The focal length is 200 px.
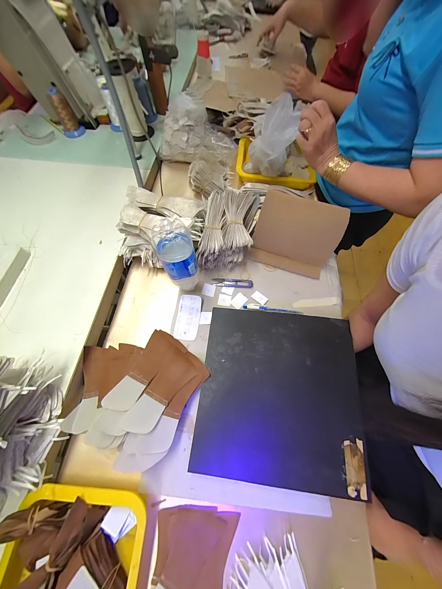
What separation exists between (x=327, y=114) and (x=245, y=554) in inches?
30.96

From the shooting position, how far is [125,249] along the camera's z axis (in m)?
0.488

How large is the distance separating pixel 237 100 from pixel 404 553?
124.8 centimetres

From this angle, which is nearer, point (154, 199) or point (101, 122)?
point (154, 199)

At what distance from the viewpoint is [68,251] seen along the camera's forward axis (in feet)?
1.674

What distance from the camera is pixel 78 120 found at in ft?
2.229

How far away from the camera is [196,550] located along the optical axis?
0.320m

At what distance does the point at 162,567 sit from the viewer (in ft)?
1.019

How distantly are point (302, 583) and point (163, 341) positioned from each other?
0.430m

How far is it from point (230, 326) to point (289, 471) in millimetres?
267

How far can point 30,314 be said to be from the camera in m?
0.452

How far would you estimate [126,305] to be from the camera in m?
0.489

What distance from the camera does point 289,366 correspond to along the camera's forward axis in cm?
41.1

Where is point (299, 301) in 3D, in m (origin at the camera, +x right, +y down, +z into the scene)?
(0.188, 0.016, 0.487)

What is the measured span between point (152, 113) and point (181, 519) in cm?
108.2

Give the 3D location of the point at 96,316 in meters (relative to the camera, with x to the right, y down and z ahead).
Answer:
(-0.288, 0.051, 0.473)

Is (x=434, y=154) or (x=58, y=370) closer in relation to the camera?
(x=434, y=154)

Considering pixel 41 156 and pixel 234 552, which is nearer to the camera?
pixel 234 552

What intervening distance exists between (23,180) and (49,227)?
19.6 cm

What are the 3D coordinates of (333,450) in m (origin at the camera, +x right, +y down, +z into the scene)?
(0.197, 0.273, 0.356)

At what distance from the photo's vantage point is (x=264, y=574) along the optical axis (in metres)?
0.303
